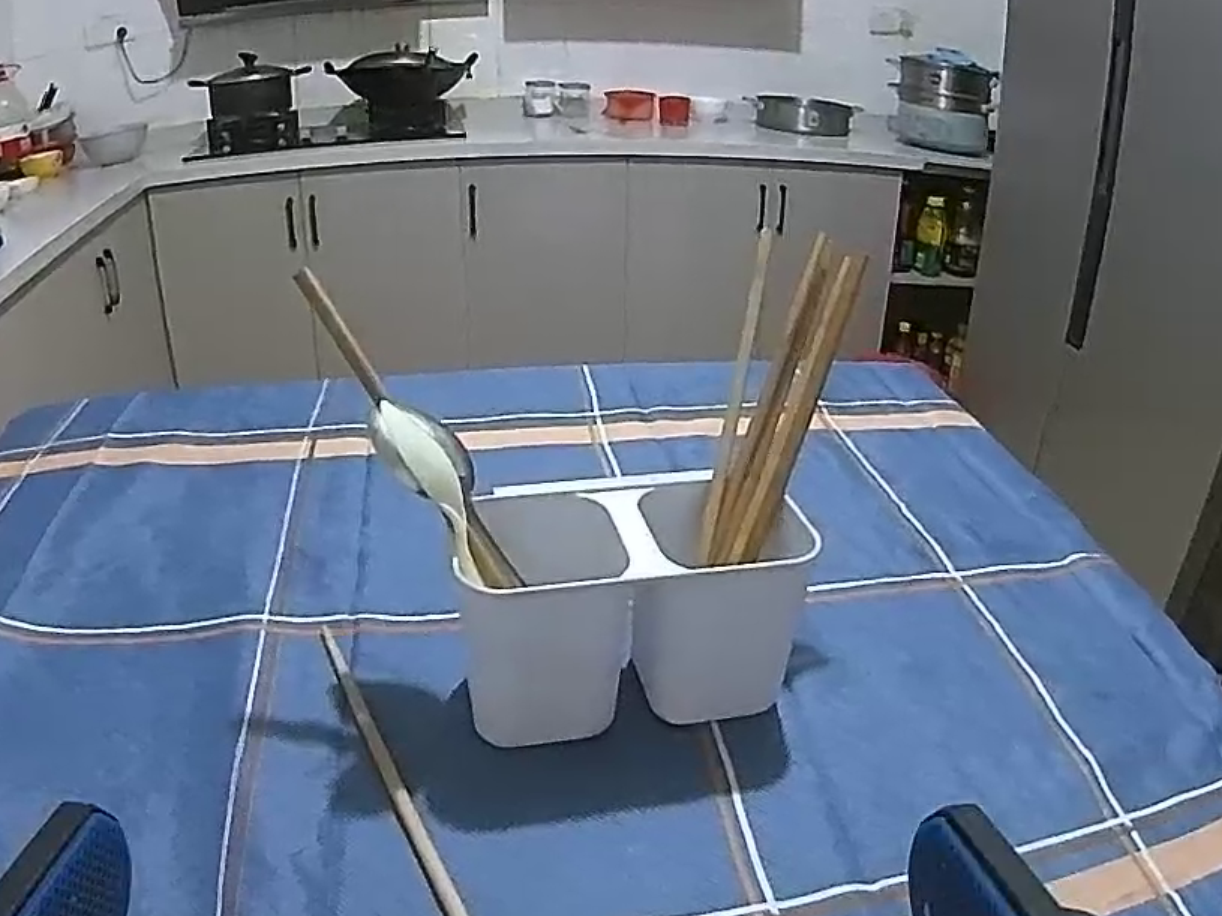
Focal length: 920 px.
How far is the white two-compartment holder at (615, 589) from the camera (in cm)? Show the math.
True size ≈ 14.3 cm
Opposite edges: (464, 623), (806, 581)
Size in pixels = √((806 − 464)² + (623 − 581)²) = 345 px
Distance from the camera = focal length × true size / size in pixels = 920 × 14.3 / 345 = 38.1 cm
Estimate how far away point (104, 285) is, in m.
1.750
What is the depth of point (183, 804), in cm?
37.2
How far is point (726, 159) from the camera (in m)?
2.141
